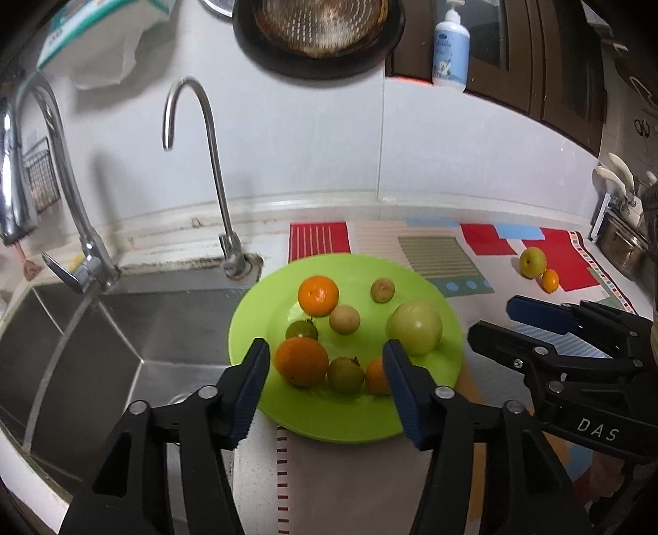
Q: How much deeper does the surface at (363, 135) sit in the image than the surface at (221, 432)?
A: 26.8 centimetres
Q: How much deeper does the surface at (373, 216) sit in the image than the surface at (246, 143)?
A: 7.9 centimetres
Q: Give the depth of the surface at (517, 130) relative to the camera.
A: 30.7 centimetres
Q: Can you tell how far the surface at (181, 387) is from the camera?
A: 40.0 centimetres
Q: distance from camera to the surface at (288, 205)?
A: 38.9 centimetres
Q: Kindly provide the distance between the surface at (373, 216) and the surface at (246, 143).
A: 23.4 centimetres
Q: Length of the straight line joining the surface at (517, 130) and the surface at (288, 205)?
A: 45.5 centimetres
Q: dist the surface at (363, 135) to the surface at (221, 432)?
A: 38.6 centimetres
